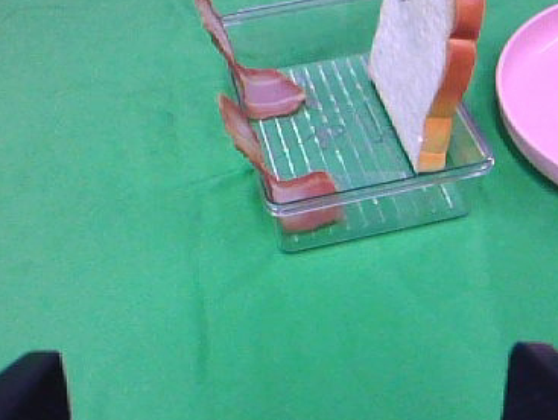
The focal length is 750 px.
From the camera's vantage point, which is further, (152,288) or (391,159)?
(391,159)

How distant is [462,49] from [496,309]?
0.472ft

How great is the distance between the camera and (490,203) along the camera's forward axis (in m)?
0.464

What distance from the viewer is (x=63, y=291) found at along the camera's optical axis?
0.439 meters

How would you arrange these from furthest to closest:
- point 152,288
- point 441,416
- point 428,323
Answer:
point 152,288 → point 428,323 → point 441,416

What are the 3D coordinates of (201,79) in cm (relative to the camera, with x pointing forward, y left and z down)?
(55.8, 5.8, -9.7)

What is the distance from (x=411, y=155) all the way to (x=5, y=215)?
262 millimetres

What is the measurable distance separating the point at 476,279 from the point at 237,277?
0.137 metres

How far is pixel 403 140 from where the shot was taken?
0.489 meters

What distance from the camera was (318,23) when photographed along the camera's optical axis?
54.4 centimetres

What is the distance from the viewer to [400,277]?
1.415 ft

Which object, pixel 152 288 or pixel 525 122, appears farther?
pixel 525 122

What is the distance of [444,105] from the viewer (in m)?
0.441

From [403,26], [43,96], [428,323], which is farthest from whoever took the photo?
[43,96]

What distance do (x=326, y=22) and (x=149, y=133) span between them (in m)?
0.151

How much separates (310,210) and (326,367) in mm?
84

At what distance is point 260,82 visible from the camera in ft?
1.773

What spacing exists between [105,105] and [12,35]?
0.126 metres

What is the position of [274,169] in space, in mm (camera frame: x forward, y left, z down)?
(492, 3, -27)

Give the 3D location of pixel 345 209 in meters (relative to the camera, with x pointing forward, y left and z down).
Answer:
(0.425, -0.038, 0.000)

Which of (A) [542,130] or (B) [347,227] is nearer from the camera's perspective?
(B) [347,227]

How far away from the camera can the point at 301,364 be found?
1.310 feet

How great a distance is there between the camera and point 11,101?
0.555 m
